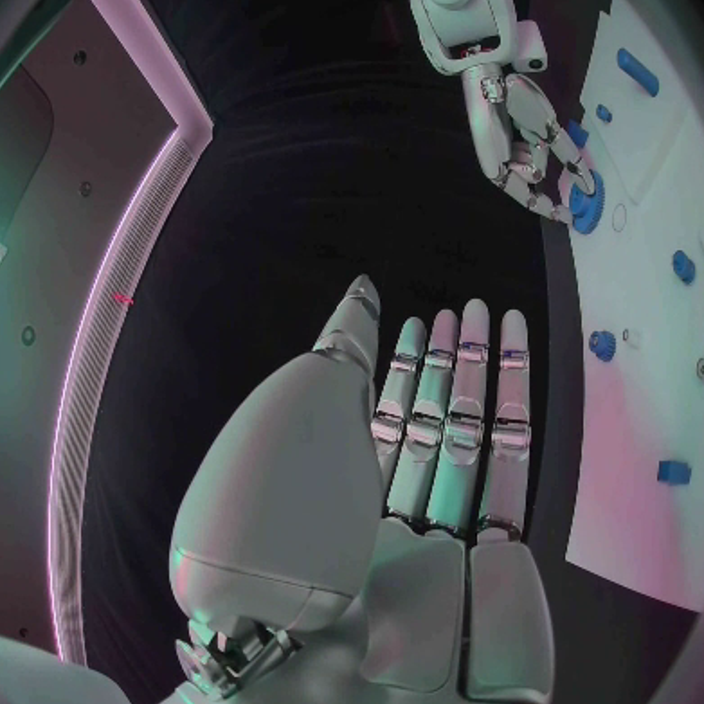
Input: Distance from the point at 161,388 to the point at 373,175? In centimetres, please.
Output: 98.9 cm.
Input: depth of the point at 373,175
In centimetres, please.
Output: 78.8 cm.
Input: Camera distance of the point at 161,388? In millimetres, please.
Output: 740 mm.
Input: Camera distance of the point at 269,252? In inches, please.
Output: 30.9 in.
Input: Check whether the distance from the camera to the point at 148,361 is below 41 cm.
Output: No.
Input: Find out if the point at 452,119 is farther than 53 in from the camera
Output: No.
